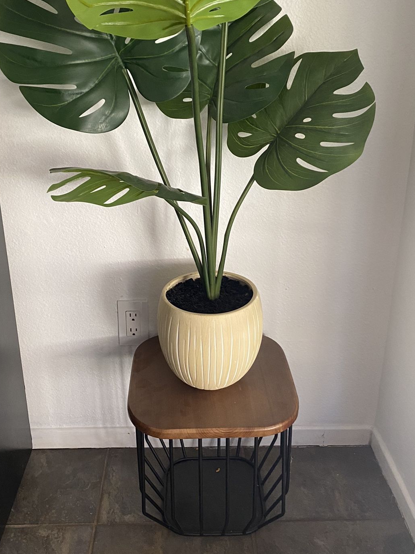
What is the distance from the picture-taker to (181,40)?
1.08m

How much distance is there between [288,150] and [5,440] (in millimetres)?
967

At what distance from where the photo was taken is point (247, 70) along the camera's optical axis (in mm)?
1120

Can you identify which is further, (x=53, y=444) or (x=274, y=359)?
(x=53, y=444)

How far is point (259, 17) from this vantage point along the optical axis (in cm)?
108

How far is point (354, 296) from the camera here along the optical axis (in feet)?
4.75

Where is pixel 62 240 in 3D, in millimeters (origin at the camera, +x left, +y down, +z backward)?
(365, -93, -1353)

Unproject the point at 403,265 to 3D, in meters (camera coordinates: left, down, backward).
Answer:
(-0.49, -0.03, -1.36)

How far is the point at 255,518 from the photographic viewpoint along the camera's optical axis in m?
1.36

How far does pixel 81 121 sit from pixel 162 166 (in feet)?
0.68

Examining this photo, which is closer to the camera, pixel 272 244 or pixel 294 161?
pixel 294 161

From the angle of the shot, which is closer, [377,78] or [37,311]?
[377,78]

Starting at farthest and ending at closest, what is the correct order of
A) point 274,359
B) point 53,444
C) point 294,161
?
point 53,444, point 274,359, point 294,161

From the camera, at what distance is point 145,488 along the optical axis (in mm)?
1429

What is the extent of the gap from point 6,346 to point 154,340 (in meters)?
0.37

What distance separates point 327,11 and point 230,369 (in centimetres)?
81

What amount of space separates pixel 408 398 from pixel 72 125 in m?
1.02

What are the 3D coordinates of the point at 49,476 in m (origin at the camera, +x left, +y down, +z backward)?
(0.43, 0.54, -1.51)

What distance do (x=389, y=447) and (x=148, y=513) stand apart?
0.66 m

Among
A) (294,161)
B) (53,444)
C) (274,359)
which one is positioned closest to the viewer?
(294,161)

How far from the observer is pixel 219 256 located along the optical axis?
139 cm

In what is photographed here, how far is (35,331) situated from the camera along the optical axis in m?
1.46

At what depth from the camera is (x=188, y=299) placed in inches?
47.1
